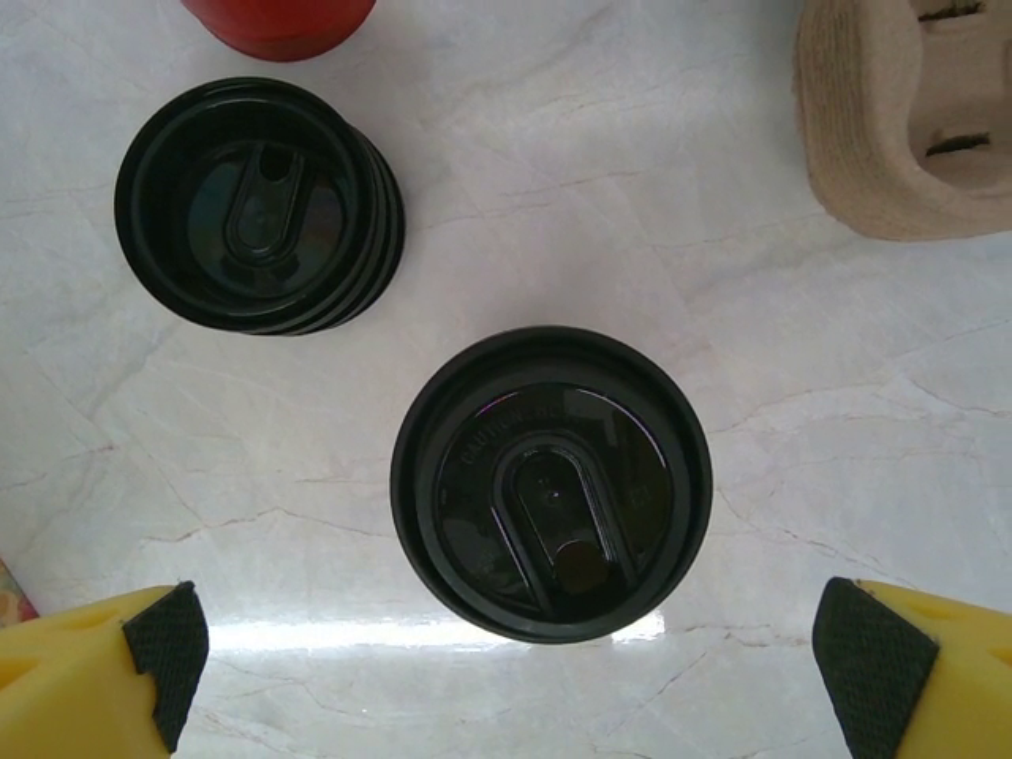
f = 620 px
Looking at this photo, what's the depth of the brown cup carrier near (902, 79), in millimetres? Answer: roughly 181 mm
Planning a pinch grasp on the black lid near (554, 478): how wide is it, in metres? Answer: roughly 0.087 m
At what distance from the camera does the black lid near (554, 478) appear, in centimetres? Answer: roughly 16.3 cm
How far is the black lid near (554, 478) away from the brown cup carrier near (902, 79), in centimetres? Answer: roughly 15.5 cm
